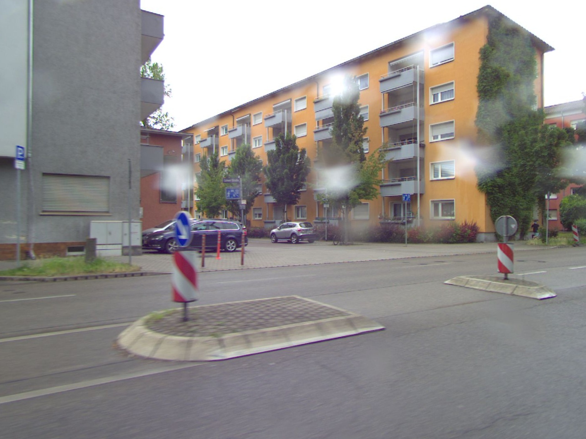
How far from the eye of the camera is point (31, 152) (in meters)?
13.9

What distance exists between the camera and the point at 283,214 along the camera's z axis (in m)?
43.6

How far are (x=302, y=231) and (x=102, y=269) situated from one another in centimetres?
2042

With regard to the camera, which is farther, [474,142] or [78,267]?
[474,142]

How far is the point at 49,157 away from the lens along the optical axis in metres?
14.2

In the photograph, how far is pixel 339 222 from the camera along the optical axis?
31601 millimetres

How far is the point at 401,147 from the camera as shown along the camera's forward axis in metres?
32.0

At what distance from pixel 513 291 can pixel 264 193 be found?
38.1 m

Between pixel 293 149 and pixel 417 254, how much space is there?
23569 millimetres

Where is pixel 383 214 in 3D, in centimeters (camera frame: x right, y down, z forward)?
(716, -36, 3318)

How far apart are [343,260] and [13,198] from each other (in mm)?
10378

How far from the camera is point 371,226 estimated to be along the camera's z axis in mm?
28649

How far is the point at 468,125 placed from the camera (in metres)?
29.4

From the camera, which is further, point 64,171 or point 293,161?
point 293,161

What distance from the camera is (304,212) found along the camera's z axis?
42.3m

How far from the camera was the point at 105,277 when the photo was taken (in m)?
9.56

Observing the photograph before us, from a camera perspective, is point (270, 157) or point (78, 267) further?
point (270, 157)

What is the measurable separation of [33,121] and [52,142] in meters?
0.91

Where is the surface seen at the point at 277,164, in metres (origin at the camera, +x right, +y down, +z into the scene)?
(-1.52, -5.17, 39.85)

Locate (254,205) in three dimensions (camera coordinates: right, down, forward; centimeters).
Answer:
(-478, -171, 4953)

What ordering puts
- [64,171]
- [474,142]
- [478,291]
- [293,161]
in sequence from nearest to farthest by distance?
[478,291], [64,171], [474,142], [293,161]

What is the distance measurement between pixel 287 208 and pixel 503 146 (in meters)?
21.4

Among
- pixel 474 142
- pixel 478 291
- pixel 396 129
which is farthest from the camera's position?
pixel 396 129
